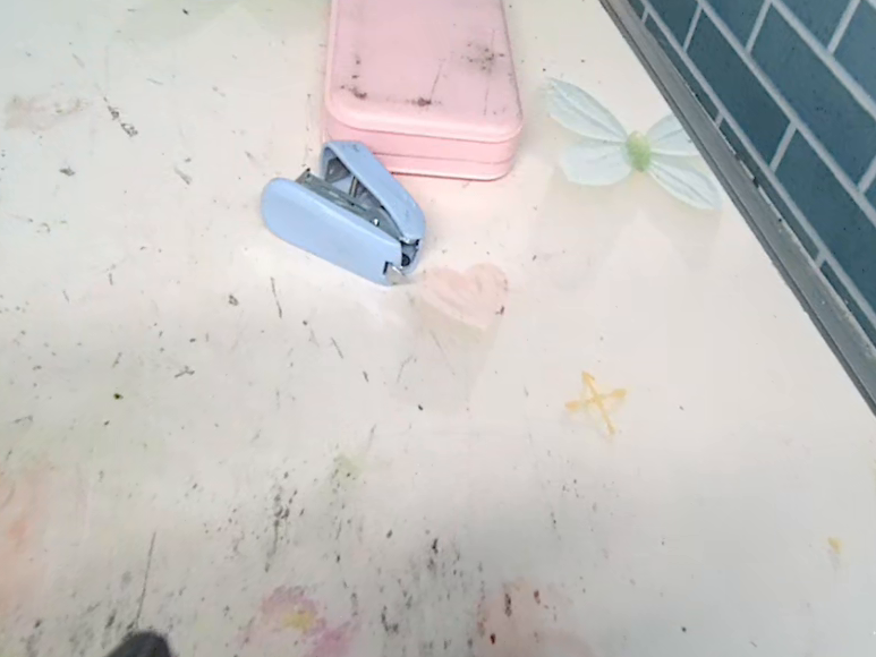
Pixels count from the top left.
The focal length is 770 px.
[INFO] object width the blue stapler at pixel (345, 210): 0.05 metres
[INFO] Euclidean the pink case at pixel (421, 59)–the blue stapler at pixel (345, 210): 0.10 metres
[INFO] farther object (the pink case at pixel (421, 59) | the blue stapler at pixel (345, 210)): The pink case
